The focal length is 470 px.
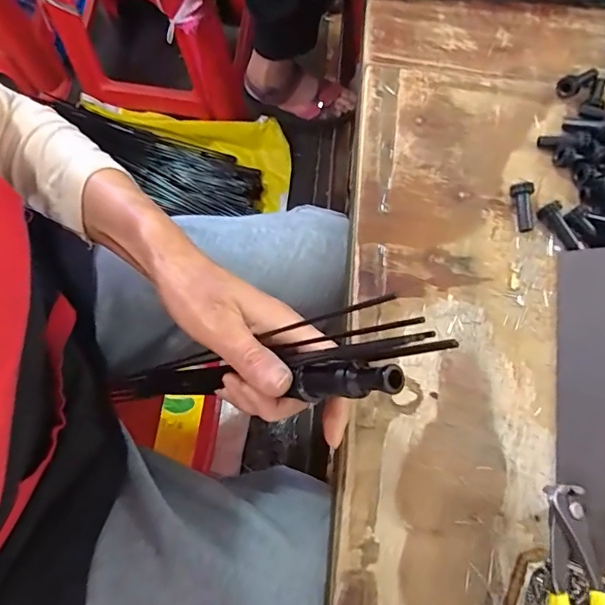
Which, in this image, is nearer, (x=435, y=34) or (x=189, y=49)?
(x=435, y=34)

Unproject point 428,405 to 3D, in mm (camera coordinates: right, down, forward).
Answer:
(92, 75, 346)

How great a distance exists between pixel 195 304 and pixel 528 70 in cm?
35.6

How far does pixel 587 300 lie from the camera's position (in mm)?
354

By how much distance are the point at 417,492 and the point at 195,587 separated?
18.8 centimetres

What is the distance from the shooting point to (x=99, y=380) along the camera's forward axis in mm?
457

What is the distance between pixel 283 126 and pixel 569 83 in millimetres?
828

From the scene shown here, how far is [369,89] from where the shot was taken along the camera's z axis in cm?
40.1

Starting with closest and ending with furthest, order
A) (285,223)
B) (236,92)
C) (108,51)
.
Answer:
(285,223)
(236,92)
(108,51)

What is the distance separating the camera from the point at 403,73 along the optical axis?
0.40 m

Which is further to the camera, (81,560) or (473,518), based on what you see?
(81,560)

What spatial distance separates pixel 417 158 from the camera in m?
0.39

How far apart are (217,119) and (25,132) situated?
80.0cm

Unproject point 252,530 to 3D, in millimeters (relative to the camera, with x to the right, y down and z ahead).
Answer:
(-40, 186, 394)

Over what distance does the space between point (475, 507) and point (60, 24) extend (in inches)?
42.11

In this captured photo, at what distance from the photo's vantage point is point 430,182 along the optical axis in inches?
15.15

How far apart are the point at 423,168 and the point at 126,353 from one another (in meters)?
0.32

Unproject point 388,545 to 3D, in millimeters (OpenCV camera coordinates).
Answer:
(58, 164, 325)

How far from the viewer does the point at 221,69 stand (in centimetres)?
99.8

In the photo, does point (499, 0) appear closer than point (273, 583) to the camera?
No

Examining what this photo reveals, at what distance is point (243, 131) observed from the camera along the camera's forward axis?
1.13m

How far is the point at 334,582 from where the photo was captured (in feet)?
1.05

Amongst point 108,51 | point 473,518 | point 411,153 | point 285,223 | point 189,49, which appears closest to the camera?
point 473,518
